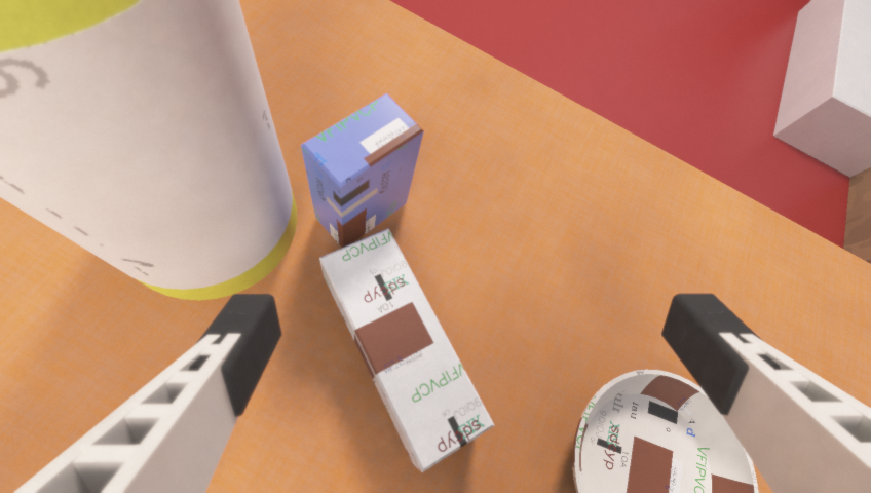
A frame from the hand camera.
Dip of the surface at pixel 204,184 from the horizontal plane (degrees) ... 90
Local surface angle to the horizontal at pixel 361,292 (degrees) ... 0
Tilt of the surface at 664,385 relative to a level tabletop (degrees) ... 59
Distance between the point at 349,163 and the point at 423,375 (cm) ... 7
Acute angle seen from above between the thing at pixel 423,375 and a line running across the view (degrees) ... 61
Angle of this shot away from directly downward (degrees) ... 24
